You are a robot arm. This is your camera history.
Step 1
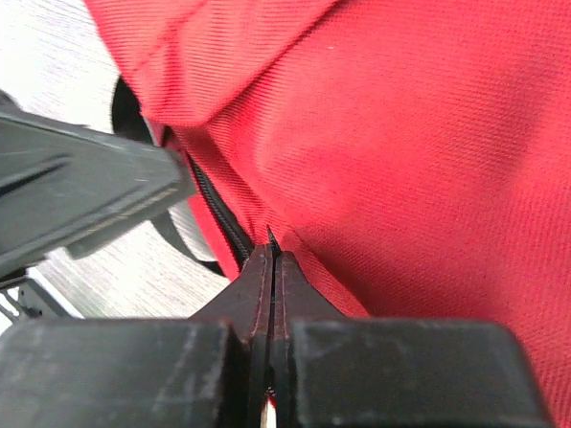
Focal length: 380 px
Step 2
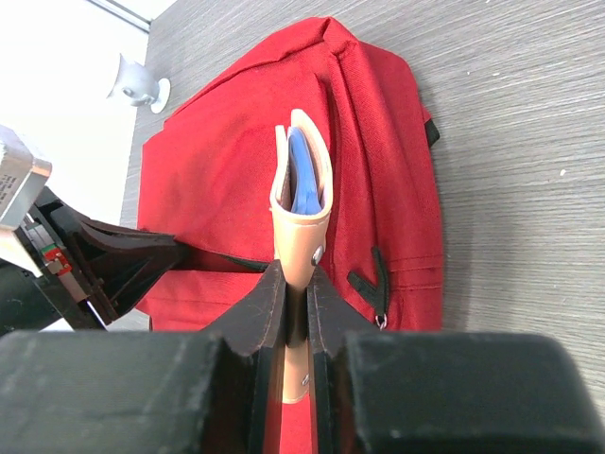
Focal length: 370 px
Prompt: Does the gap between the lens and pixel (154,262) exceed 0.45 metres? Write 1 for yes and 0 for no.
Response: 0

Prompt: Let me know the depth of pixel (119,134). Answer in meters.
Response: 0.774 metres.

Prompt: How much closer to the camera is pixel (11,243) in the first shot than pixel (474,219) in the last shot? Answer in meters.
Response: 0.150 metres.

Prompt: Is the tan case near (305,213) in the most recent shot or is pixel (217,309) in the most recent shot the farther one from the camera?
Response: Pixel (217,309) in the most recent shot.

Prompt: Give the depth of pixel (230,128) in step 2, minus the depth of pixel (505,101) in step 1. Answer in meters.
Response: 0.216 metres.

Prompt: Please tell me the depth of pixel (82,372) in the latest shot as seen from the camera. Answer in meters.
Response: 0.032 metres.

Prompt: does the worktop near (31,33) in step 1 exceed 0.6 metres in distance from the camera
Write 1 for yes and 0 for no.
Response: 0

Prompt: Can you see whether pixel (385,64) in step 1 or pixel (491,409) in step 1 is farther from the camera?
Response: Pixel (385,64) in step 1.

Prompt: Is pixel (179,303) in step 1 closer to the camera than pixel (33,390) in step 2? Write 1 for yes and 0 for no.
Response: 0

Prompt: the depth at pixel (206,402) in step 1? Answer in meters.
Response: 0.033 metres.

